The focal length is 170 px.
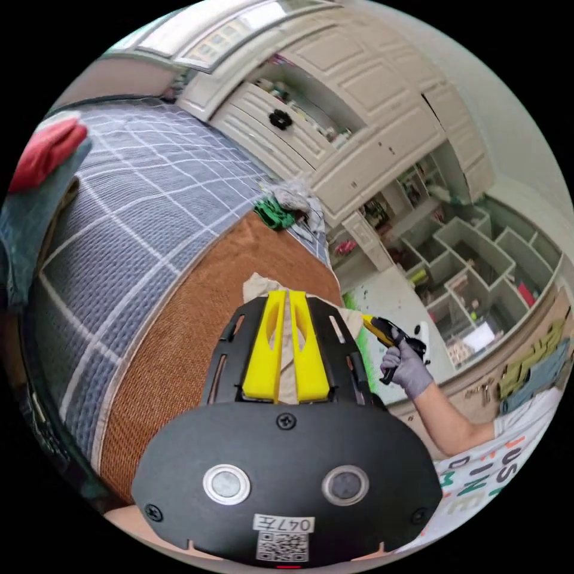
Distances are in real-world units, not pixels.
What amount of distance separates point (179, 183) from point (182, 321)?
781mm

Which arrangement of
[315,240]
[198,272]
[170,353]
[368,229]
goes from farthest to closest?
[368,229]
[315,240]
[198,272]
[170,353]

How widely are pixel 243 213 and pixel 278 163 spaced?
5.179ft

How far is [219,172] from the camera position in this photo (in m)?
1.089

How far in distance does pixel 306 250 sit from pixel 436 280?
288.2 cm

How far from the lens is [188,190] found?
710mm

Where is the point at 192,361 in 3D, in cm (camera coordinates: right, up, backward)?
(-23.9, -17.3, -35.8)

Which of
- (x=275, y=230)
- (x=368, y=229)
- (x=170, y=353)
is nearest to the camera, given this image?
(x=170, y=353)

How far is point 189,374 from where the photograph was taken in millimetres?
332

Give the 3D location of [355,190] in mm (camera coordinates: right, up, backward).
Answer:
(976, 1482, -2090)

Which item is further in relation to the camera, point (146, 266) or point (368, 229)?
point (368, 229)

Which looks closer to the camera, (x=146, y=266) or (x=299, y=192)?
(x=146, y=266)

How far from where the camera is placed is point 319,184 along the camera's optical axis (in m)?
2.076

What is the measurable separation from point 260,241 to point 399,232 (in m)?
3.413

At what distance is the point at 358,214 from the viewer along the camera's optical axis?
225.2cm

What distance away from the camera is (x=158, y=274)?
397mm

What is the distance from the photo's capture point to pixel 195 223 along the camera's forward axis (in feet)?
2.076

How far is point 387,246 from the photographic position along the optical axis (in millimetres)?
3236

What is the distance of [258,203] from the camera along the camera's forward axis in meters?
1.134

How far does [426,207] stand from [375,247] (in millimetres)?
1774

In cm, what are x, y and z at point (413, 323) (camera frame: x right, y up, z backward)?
(184.1, -46.0, -205.8)

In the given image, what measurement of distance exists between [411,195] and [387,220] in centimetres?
81.8

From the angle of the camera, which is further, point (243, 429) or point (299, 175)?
point (299, 175)
